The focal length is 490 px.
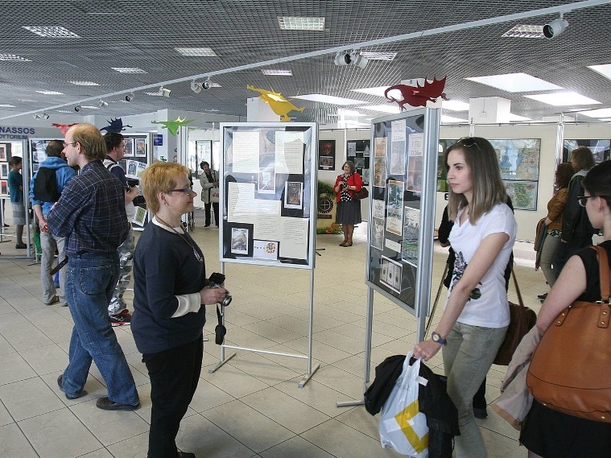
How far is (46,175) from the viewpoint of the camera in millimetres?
4586

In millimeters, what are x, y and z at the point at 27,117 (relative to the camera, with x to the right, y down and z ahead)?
(-10484, -4227, 18864)

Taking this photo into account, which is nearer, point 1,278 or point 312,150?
point 312,150

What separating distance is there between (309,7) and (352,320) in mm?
3314

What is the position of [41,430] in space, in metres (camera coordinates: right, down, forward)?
(-1.46, 1.12, 2.77)

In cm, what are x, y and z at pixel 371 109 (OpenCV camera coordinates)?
(198, -356, 1469)

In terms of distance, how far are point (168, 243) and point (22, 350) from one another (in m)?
2.69

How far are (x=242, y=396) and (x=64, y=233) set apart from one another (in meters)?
1.48

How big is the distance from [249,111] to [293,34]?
5.88 meters

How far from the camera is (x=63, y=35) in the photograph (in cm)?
684

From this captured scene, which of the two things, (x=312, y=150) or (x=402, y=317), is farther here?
(x=402, y=317)

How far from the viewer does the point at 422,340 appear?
2.25 m

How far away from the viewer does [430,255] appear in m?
2.31

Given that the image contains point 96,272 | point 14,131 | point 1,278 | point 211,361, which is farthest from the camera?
point 14,131

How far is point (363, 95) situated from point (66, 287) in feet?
32.8

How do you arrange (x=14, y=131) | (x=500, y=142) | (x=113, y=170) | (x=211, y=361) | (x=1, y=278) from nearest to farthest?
(x=211, y=361) < (x=113, y=170) < (x=1, y=278) < (x=500, y=142) < (x=14, y=131)

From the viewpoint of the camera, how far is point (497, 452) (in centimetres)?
259

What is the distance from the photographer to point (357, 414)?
2.98m

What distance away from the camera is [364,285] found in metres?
6.27

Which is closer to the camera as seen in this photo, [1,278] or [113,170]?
[113,170]

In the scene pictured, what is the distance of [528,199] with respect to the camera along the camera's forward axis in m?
7.90

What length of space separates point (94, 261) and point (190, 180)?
979 mm

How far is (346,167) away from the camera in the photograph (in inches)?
355
